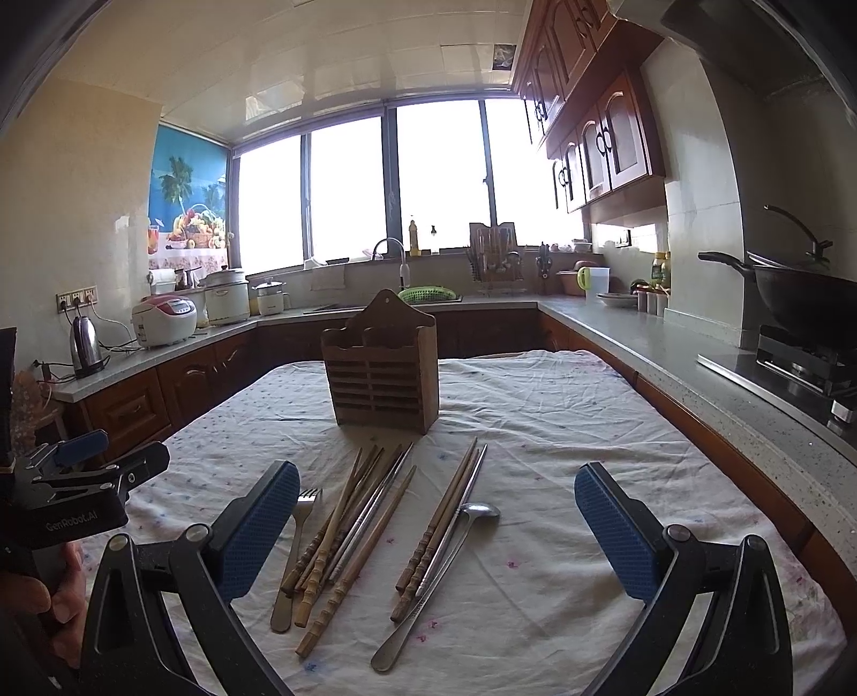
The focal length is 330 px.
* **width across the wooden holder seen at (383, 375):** 15.7 centimeters
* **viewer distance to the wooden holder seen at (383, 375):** 42.0 centimeters
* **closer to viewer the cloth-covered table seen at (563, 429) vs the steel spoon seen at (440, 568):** the steel spoon
